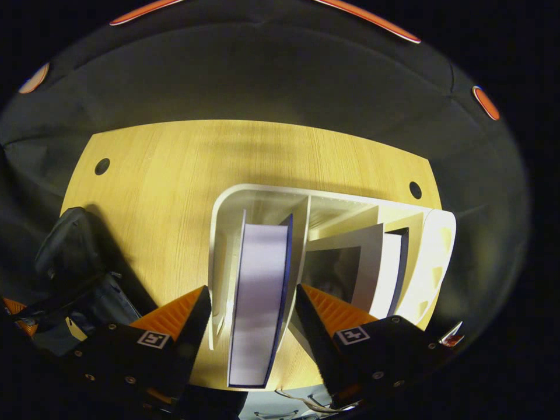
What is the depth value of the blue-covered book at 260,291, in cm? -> It's 10.8 centimeters away.
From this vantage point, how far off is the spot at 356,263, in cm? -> Its depth is about 14.9 centimeters.
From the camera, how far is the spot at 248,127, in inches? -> Roughly 15.6 inches from the viewpoint.
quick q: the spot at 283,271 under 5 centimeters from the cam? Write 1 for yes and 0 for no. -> 0
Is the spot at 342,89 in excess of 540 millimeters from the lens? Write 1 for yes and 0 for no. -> 0
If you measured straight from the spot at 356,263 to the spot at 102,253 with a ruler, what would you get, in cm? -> 40.1 centimeters
